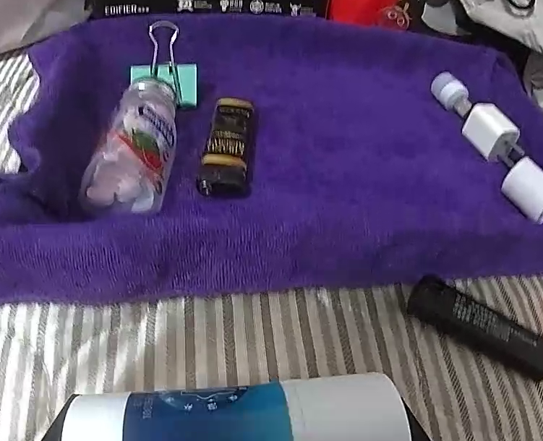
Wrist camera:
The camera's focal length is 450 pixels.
What distance separates the black tube @ 479,327 from the camera in centimetres? No need to be exact. Answer: 18 centimetres.
If I'm looking through this camera, how far away is the spot at pixel 456,295 in centimetres? No need to be exact. Answer: 19 centimetres, roughly.
How far into the scene is the purple towel @ 316,218, counting from the camera in centimetres? No need to be exact. Answer: Estimated at 17 centimetres.
